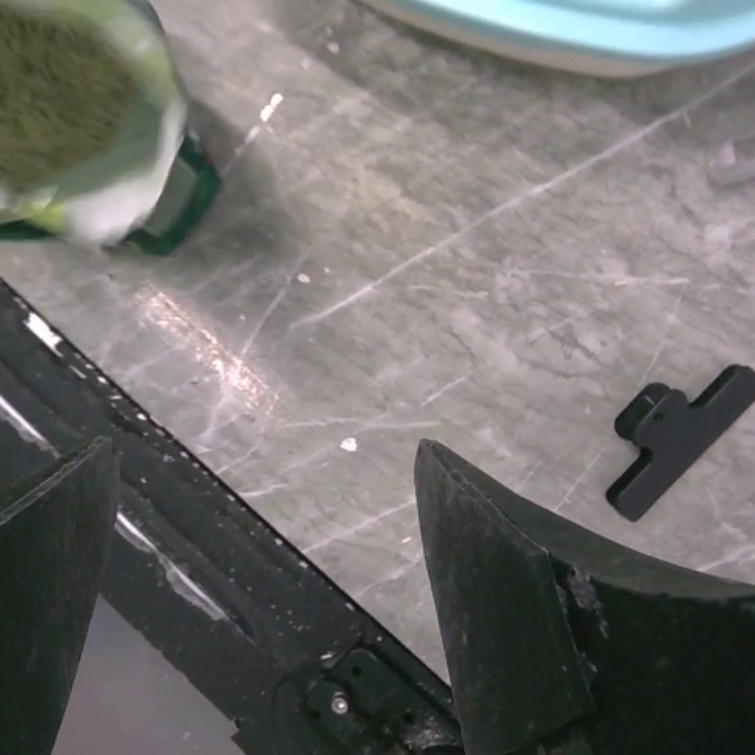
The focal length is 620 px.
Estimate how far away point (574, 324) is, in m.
0.349
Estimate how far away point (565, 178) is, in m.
0.349
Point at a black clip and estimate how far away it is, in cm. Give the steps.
Position in the image: (685, 433)
Edges: (639, 394), (700, 455)
Apparent span = √((700 − 639)² + (455 − 394)²) = 86 px
Actual span ≈ 4.4 cm
Distance = focal length × actual span / apparent span = 620 × 4.4 / 86 = 31.7 cm
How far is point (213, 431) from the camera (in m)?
0.401
